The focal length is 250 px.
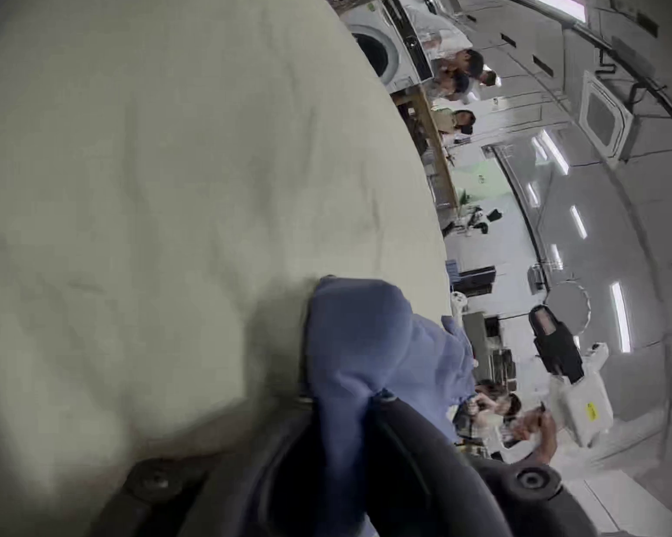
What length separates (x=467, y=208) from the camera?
403.9 cm

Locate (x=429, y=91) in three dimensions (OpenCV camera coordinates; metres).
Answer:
(0.887, -1.705, 1.868)

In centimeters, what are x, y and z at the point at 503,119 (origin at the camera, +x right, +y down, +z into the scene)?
(446.7, -404.6, 487.0)

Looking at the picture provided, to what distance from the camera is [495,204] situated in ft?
15.07

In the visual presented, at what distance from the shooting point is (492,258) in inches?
177.03

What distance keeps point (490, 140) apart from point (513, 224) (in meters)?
2.94

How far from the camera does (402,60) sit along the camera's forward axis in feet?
3.35

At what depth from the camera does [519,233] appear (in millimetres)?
4365

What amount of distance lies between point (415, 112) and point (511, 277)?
439.4 cm

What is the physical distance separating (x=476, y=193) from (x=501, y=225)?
2.888 ft

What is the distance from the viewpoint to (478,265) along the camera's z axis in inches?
180.92

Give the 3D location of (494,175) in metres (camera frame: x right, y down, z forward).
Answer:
(3.477, -2.063, 4.470)

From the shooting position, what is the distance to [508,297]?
14.979 feet

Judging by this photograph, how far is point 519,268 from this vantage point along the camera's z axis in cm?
449.9

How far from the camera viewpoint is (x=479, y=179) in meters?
4.62
